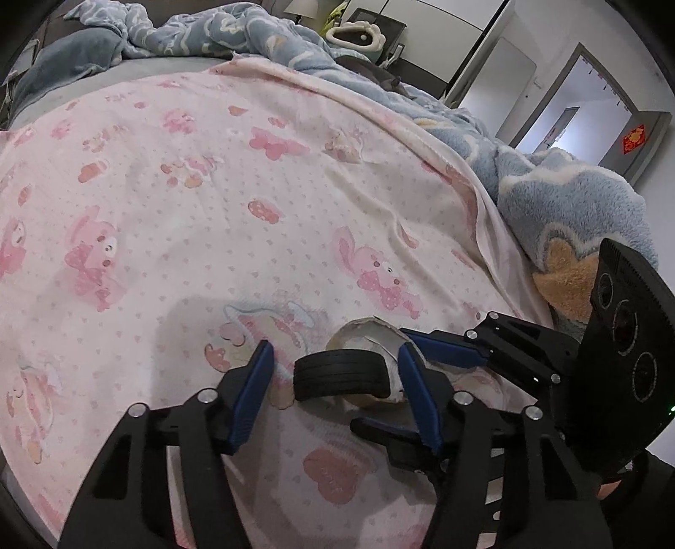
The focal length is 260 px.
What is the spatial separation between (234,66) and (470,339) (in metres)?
0.525

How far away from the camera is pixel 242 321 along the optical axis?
4.89 inches

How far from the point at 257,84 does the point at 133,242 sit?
0.332 meters

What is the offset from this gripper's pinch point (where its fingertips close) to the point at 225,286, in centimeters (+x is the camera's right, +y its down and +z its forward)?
(-5.9, -3.1, 0.1)

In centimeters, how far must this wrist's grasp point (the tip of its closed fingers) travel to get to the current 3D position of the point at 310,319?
2.1

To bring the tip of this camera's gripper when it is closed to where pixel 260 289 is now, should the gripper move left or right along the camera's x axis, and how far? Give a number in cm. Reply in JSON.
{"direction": "left", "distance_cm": 4.1}

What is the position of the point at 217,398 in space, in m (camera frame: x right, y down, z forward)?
(-0.038, 0.039, 0.072)

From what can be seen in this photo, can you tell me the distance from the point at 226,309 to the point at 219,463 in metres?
0.085

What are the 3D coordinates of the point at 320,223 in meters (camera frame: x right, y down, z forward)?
(-0.011, -0.041, 0.188)

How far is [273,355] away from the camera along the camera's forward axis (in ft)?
0.377

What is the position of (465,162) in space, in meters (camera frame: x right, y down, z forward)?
(0.138, -0.124, 0.230)

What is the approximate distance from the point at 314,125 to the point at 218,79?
0.931ft

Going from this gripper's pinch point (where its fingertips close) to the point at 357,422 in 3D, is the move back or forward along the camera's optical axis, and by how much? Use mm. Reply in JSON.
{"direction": "back", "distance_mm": 24}

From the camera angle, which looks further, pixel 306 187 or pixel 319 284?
pixel 306 187

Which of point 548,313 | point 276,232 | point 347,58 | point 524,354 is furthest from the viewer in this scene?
point 347,58

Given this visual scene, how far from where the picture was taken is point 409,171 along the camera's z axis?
0.238 metres

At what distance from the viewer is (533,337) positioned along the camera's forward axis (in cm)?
13.2

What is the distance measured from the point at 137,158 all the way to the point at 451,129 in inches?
13.36

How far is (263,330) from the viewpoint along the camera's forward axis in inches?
4.95

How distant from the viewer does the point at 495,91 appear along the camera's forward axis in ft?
4.665

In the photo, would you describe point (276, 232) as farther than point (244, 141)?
No

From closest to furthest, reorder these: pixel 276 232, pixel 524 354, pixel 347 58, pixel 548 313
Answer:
pixel 524 354 < pixel 276 232 < pixel 548 313 < pixel 347 58

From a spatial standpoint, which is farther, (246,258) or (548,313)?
(548,313)

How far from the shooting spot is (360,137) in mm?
248

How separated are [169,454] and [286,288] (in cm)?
10.8

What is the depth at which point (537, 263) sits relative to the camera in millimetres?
192

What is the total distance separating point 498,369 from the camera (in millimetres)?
126
